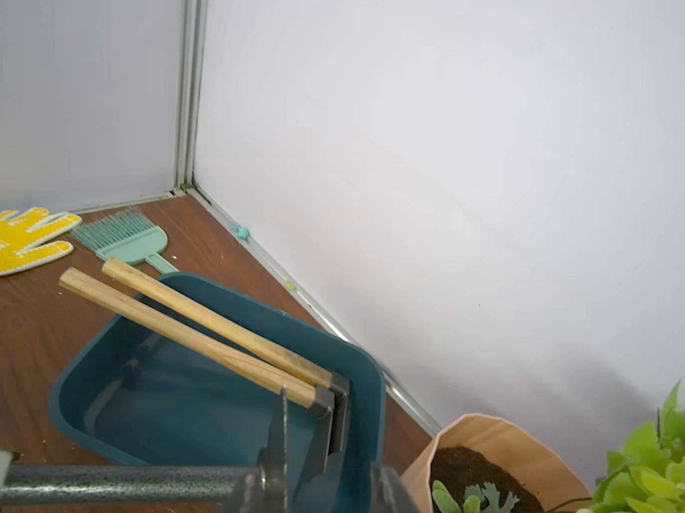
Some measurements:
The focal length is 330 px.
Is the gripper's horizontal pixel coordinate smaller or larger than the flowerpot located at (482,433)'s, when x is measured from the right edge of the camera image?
Larger.

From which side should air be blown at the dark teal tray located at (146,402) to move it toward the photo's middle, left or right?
Left.

